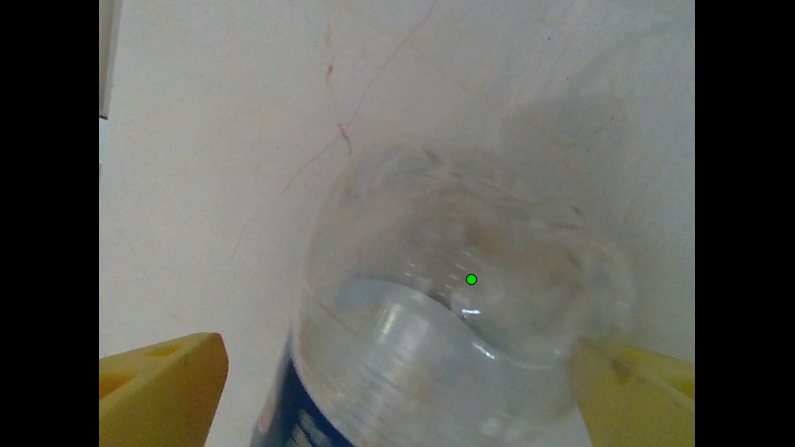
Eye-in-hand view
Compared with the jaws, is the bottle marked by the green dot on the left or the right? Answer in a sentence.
Relative to my fingers, the bottle marked by the green dot is on my right.
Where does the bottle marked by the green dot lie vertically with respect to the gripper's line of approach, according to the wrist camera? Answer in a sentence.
For the arm to point straight at the bottle marked by the green dot, its up/down shift in the gripper's own frame is 0.008 meters up.
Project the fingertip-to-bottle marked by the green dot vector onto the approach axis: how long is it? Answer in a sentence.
Depth-wise, along the approach, the bottle marked by the green dot lies in front of the fingers by 0.022 meters.
